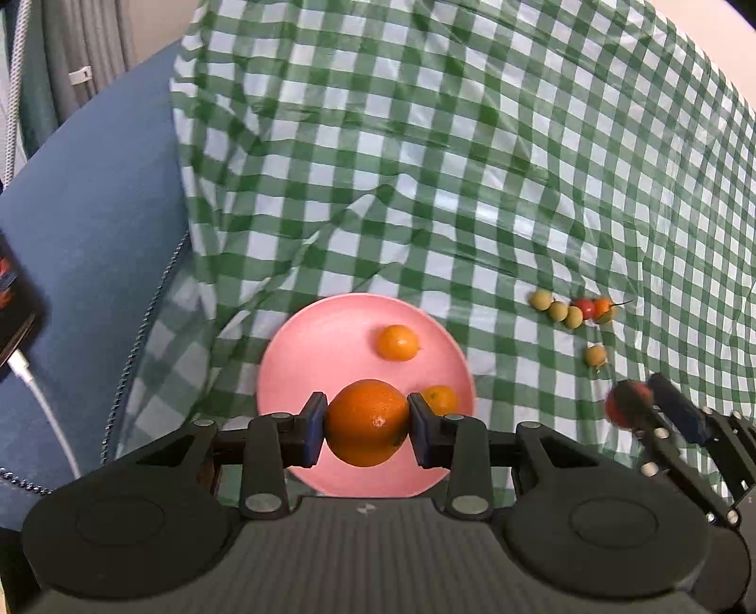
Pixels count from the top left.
Tell me the width of the small fruit at (x=397, y=344) in the real world. 40 millimetres.
Which is closest to the camera between the small fruit at (x=397, y=344) and the blue cushion? The blue cushion.
Estimate the distance that separates the red tomato at (x=586, y=305) and the blue cushion at (x=93, y=218). 551 millimetres.
